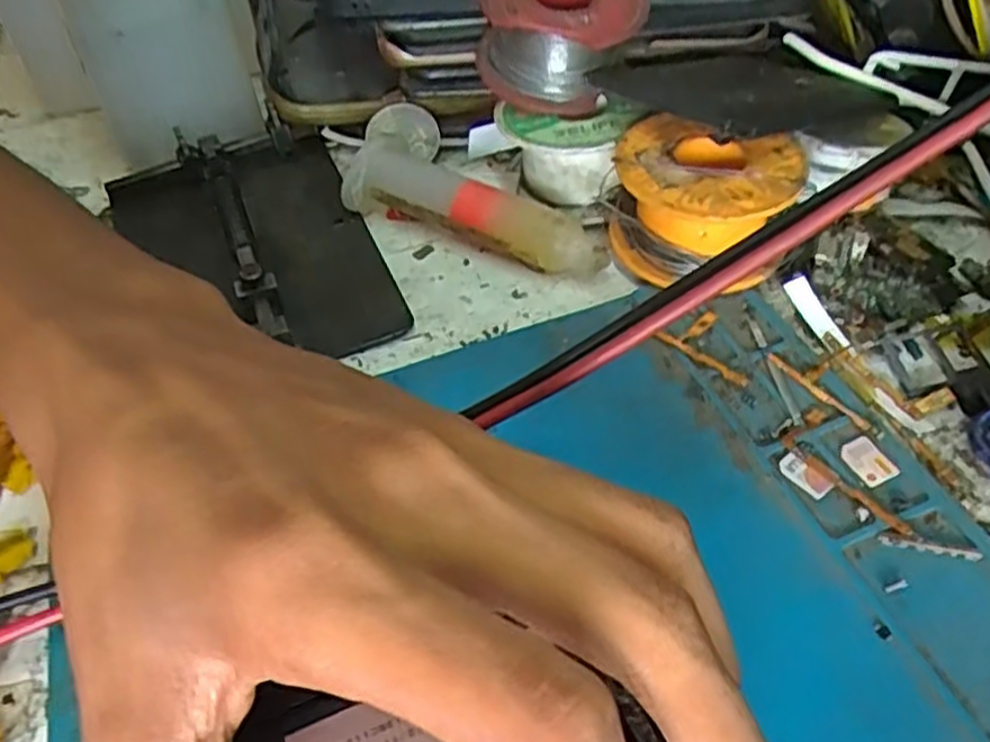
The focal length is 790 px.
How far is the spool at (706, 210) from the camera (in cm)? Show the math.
Endpoints: (614, 166), (807, 166)
Actual size ≈ 5.7 cm
Size in the image = 807 − 614 = 193 px
Distance = focal length × actual size / size in the image = 790 × 5.7 / 193 = 23.3 cm
